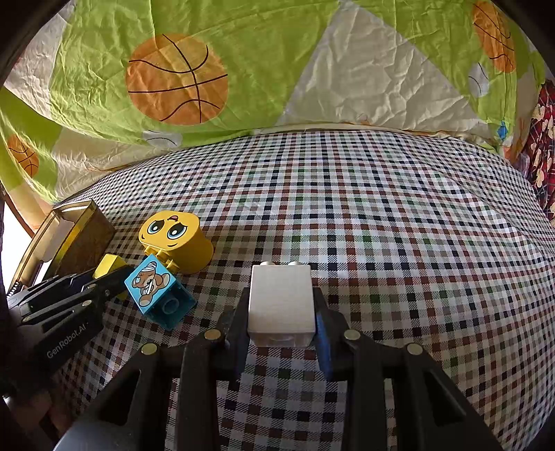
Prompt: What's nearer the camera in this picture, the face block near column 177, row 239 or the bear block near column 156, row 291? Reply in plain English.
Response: The bear block is in front.

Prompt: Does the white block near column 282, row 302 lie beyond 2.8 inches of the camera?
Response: yes

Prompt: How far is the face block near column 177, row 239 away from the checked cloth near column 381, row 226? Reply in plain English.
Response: Around 6.2 inches, point to point.

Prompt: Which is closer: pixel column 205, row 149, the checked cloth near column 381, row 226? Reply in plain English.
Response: The checked cloth near column 381, row 226 sits closer.

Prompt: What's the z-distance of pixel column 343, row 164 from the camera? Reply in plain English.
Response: It's about 8.8 inches away.

